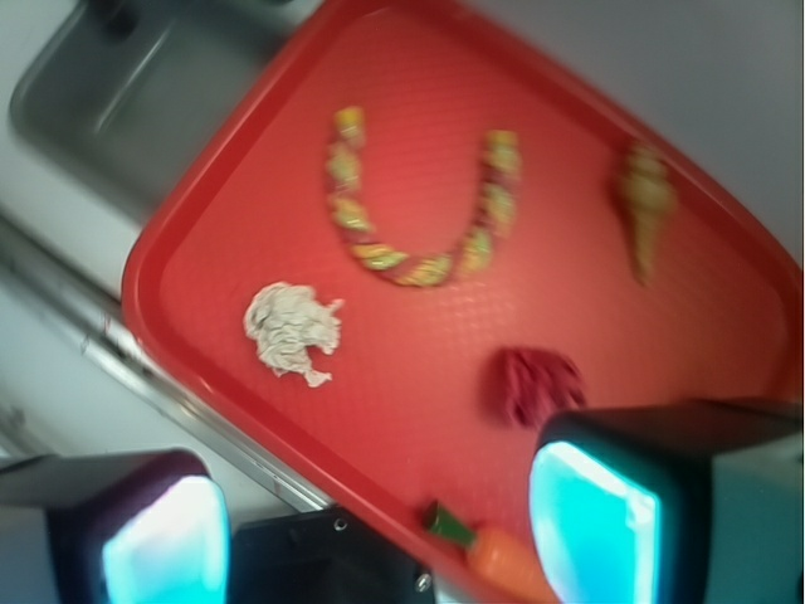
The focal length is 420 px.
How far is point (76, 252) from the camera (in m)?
0.25
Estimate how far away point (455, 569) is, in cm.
23.4
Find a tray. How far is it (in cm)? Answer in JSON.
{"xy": [705, 253], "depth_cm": 26.1}
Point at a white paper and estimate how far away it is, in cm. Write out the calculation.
Location: (292, 331)
Edges: (243, 321), (338, 343)
Apparent span = sqrt((338 - 243)**2 + (343 - 321)**2) = 98 px
True span ~ 5.3 cm
Depth = focal length * true span / apparent span = 420 * 5.3 / 98 = 22.7 cm
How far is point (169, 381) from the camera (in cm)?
24.9
